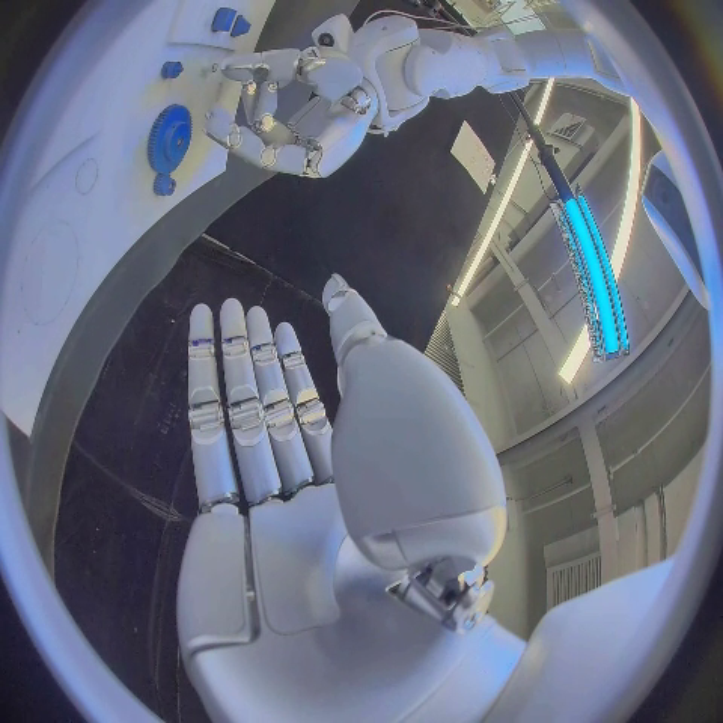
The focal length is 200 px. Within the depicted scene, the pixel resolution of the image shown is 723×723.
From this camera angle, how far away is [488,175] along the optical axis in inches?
31.56

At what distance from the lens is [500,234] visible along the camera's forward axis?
243.7 centimetres

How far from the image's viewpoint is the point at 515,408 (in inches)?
81.13

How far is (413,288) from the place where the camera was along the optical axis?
1.015 meters

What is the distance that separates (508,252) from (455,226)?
2.386 meters

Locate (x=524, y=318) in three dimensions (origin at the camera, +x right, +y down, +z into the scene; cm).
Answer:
(231.0, -46.4, 215.3)

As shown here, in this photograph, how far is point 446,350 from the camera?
1.767 metres

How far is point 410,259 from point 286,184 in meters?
0.642

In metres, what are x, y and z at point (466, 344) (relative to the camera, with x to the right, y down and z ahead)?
(1.299, -0.159, 2.141)

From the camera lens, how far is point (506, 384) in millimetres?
2264

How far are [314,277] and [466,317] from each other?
8.051 feet

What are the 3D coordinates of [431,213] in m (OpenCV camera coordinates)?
(0.383, -0.586, 0.860)

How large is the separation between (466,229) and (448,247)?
0.146 m

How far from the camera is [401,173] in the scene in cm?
76.4

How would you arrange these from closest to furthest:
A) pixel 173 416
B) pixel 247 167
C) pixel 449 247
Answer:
1. pixel 247 167
2. pixel 173 416
3. pixel 449 247

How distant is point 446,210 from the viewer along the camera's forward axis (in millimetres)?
863

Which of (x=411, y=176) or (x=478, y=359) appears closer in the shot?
(x=411, y=176)

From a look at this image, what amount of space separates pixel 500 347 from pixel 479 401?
121.1 centimetres

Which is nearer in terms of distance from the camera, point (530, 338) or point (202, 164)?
point (202, 164)

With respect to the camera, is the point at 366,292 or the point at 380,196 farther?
the point at 366,292

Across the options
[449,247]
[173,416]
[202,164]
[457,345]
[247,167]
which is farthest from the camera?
[457,345]

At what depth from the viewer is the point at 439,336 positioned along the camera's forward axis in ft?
5.905

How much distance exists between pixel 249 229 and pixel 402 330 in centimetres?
86.9
